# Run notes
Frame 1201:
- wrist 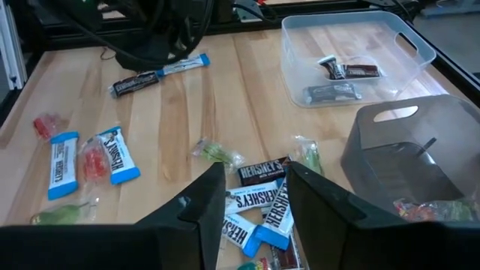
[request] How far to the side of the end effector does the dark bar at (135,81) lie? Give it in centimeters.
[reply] left by 18
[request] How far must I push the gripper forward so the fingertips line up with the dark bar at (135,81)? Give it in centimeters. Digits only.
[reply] 31
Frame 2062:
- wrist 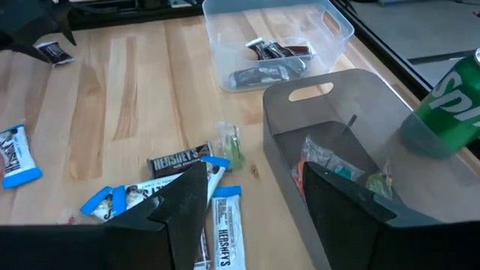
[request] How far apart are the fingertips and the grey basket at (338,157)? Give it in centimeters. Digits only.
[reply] 22
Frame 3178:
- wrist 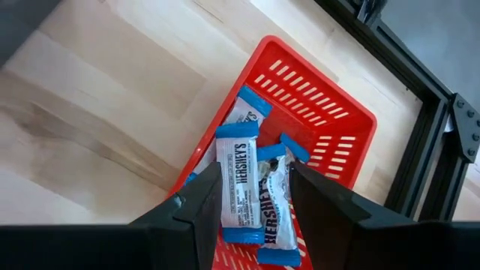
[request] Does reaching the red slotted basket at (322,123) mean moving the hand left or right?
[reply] right
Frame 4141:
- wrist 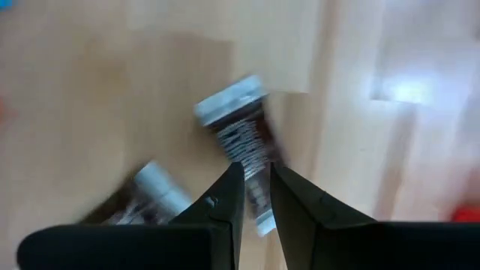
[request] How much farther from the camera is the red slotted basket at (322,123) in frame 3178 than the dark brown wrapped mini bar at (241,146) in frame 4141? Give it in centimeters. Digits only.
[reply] 10
